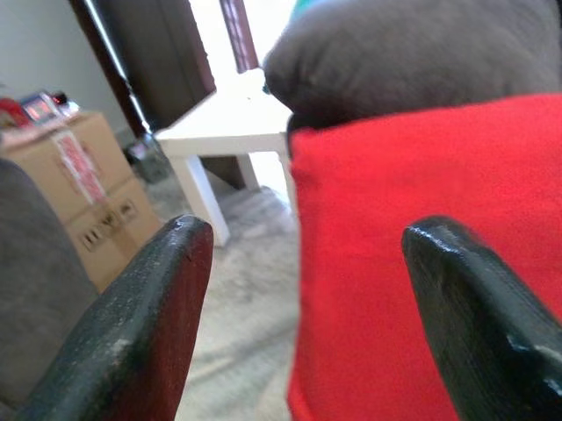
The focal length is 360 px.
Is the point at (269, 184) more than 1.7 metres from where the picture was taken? No
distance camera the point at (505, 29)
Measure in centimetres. 29.8 centimetres
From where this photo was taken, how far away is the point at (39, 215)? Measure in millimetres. 562 millimetres
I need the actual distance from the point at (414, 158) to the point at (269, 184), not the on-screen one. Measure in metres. 0.916 metres
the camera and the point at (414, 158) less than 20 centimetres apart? No
